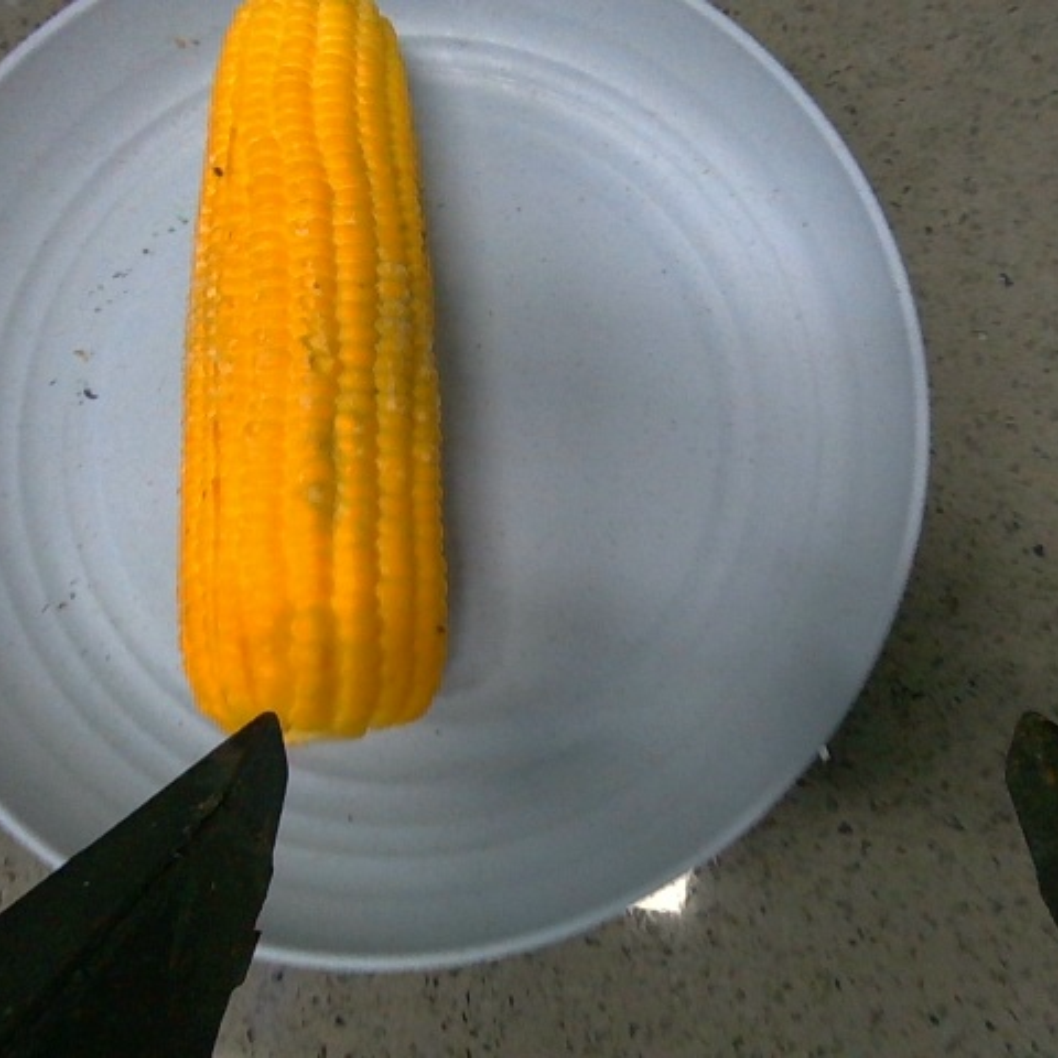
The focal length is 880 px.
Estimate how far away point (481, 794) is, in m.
0.19
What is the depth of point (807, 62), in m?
0.22
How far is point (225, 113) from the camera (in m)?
0.17
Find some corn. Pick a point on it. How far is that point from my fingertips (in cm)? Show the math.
Where the fingertips would meet: at (625, 737), depth ~ 10.0 cm
Corn: at (314, 574), depth ~ 15.3 cm
Ahead = object depth - fingertip depth = 15.3 - 10.0 = 5.3 cm
Right of the fingertips ~ -5.0 cm
Down from the fingertips ~ -1.7 cm
Straight-line distance = sqrt(ahead**2 + right**2 + down**2) = sqrt(5.3**2 + (-5.0)**2 + (-1.7)**2) = 7.5 cm
